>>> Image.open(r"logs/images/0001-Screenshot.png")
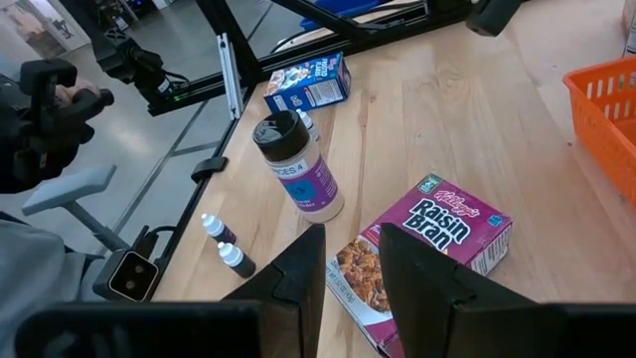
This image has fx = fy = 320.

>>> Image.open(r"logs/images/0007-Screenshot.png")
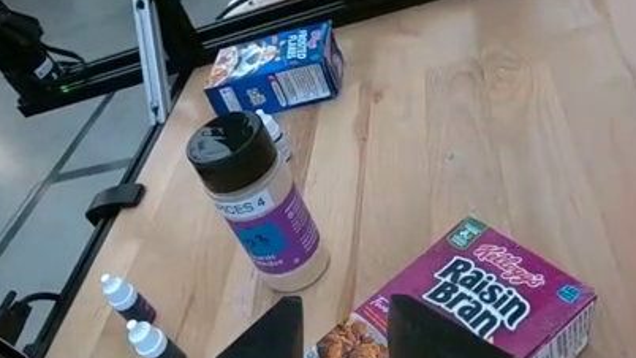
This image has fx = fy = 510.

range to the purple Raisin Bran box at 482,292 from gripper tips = 14.1 cm.
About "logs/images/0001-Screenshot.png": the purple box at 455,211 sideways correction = Right by 8.6 cm.
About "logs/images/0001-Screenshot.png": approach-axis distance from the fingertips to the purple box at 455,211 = 11.0 cm.
